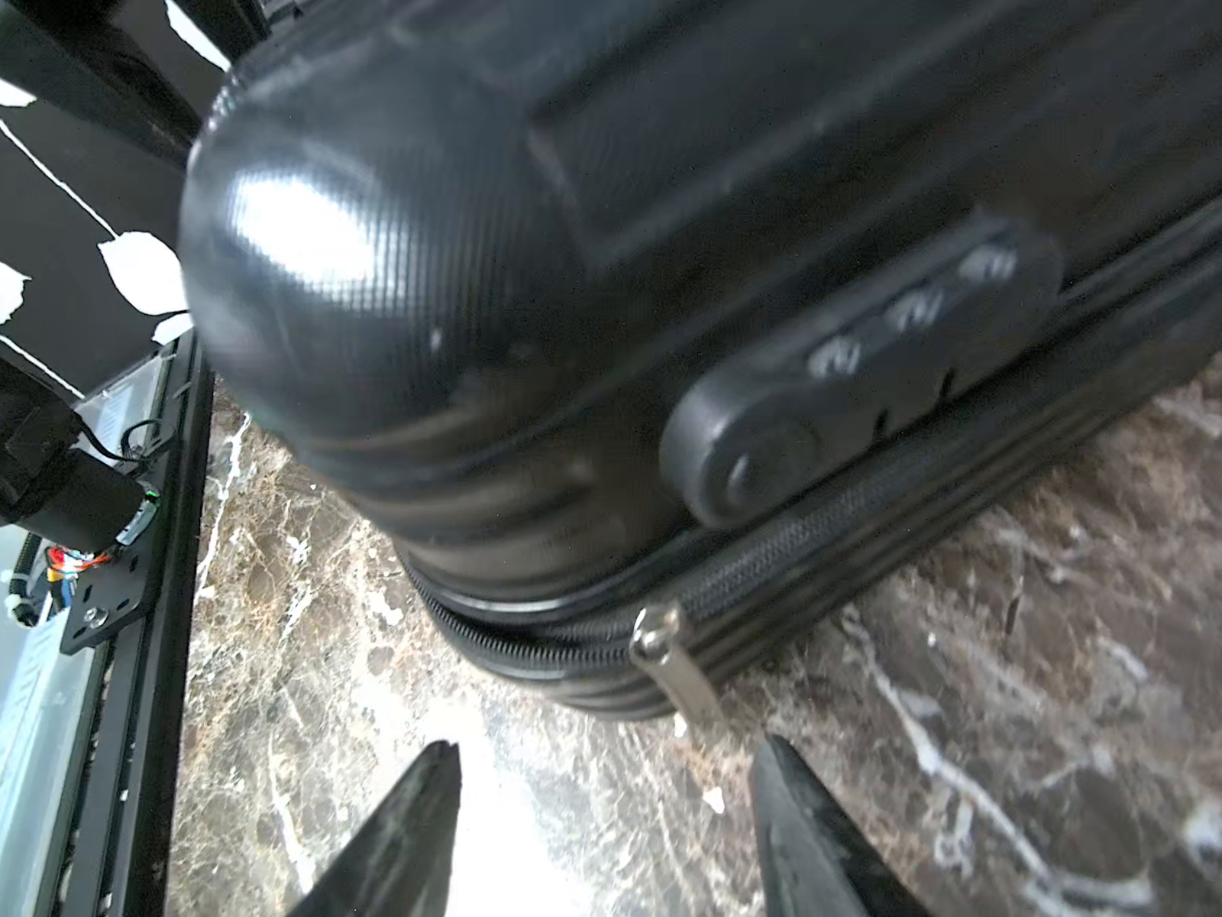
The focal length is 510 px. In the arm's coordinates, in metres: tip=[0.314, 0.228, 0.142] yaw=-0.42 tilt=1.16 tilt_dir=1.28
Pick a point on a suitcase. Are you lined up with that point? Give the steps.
Suitcase: pixel (672, 294)
Spot straight below the gripper: (693, 839)
Offset right in the picture ≈ 0.027 m, ignoring height (the point only appears left of the landing spot because of the viewpoint)
Offset up in the picture ≈ 0.050 m
Picture right, in the arm's axes = (cos(yaw), sin(yaw)) = (cos(-0.42), sin(-0.42)) = (0.913, -0.408)
Picture up, in the arm's axes = (-sin(yaw), cos(yaw)) = (0.408, 0.913)
Move = offset right · picture right + offset up · picture up = 0.027 · (0.913, -0.408) + 0.050 · (0.408, 0.913) = (0.045, 0.035) m
Goal = tip + move = (0.314, 0.228) + (0.045, 0.035) = (0.359, 0.263) m
Distance to move = √(0.045² + 0.035²) = 0.057 m
Lined up (within 0.02 m)? 0.057 ≥ 0.02, so no
